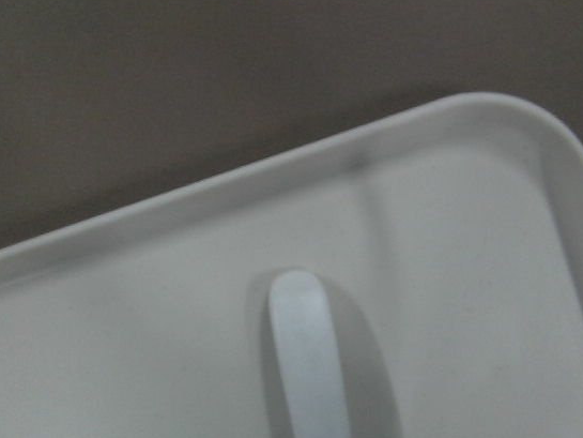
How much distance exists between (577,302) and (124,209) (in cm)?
14.0

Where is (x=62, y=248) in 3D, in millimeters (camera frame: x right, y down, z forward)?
(-68, 9, 150)

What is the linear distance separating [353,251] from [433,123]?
0.147 feet

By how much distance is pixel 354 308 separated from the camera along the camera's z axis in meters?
0.152

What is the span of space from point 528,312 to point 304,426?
0.077 m

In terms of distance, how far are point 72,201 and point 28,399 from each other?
0.063 metres

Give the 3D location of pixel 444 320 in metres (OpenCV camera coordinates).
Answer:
(0.047, 0.031, 0.151)

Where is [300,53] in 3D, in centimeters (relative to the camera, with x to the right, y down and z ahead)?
(0.3, -5.0, 15.3)

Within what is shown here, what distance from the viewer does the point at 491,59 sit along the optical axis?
151mm

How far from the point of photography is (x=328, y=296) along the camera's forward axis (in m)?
0.152

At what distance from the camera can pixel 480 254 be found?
0.495 feet

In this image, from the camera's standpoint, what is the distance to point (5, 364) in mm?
155

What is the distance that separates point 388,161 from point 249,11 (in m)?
0.062

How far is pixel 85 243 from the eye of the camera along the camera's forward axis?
0.150 metres

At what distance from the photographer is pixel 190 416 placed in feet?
0.505

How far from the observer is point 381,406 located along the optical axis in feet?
0.499

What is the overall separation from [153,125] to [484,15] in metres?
0.106

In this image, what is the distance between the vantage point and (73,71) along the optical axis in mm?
154
